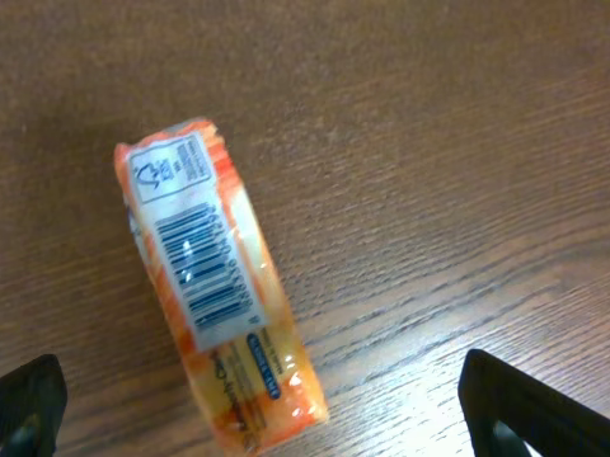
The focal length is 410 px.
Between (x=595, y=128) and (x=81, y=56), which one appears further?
(x=595, y=128)

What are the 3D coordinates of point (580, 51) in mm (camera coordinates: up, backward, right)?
(79, -194, 121)

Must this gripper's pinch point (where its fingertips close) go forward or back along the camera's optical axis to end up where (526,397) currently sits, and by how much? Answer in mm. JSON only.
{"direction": "back", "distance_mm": 18}

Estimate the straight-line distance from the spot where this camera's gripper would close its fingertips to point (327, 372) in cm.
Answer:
5.7

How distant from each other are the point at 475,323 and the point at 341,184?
0.245 ft

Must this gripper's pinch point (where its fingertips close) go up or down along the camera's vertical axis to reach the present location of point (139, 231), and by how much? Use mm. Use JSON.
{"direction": "up", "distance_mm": 33}

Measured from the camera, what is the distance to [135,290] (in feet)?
0.43

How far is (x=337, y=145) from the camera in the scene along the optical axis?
156 millimetres

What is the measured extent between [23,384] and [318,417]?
60mm

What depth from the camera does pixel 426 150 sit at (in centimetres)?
16.7

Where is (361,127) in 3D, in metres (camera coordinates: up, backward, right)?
(0.038, -0.160, 0.021)

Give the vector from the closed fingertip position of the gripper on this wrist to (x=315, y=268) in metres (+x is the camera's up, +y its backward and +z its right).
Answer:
(0.020, -0.054, 0.014)

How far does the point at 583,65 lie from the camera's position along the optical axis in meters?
0.19

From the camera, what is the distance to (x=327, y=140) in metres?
0.15

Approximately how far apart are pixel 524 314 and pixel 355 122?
3.99 inches

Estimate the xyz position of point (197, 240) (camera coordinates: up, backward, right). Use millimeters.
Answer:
(-3, -85, -23)

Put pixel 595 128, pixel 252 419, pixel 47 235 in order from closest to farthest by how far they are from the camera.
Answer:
pixel 252 419 < pixel 47 235 < pixel 595 128

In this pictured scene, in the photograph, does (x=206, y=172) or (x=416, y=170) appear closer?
(x=206, y=172)

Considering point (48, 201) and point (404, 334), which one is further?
point (404, 334)

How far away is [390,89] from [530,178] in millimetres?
70

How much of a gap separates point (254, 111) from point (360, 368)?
3.94 inches

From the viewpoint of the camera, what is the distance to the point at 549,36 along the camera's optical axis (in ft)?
0.62

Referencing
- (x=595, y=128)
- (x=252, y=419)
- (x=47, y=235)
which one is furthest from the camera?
(x=595, y=128)

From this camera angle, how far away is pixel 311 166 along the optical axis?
0.15 meters

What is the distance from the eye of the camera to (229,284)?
0.09 m

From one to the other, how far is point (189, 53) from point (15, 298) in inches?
3.96

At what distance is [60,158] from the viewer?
0.13 meters
